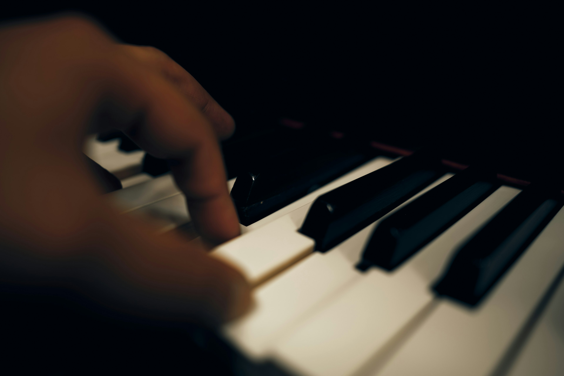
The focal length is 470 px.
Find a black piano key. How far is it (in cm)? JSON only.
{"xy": [367, 199], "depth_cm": 20.8}
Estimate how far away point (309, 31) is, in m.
0.290
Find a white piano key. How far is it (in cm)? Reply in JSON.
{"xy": [299, 290], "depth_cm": 16.6}
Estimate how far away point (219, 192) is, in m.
0.191
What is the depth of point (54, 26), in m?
0.145
